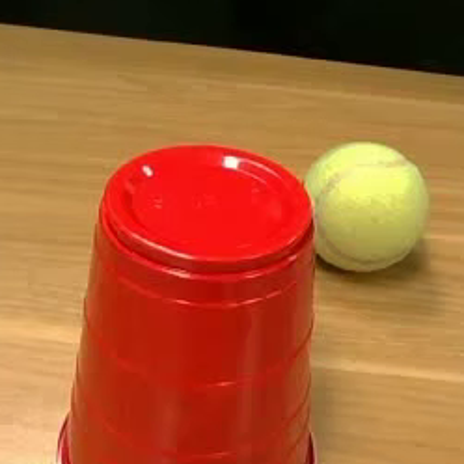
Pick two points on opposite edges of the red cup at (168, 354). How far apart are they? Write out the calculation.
Physical span ≈ 7.0 cm
Edge pixels: (79, 354), (308, 354)
Apparent span = 308 - 79 = 229 px
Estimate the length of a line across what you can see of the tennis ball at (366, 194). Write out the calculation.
Physical span ≈ 6.1 cm
Edge pixels: (357, 144), (380, 266)
Apparent span = √((380 - 357)² + (266 - 144)²) = 124 px
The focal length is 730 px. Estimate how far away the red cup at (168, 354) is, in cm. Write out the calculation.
Depth = focal length × physical span / apparent span = 730 × 7.0 / 229 = 22.3 cm
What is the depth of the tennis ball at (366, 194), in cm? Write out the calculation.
Depth = focal length × physical span / apparent span = 730 × 6.1 / 124 = 35.9 cm
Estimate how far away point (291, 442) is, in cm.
23.4
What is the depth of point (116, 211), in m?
0.203
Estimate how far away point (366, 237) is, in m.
0.348
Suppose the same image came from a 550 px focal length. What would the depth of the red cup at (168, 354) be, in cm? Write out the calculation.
Depth = focal length × physical span / apparent span = 550 × 7.0 / 229 = 16.8 cm
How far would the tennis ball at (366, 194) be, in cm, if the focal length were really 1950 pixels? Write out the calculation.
Depth = focal length × physical span / apparent span = 1950 × 6.1 / 124 = 95.9 cm
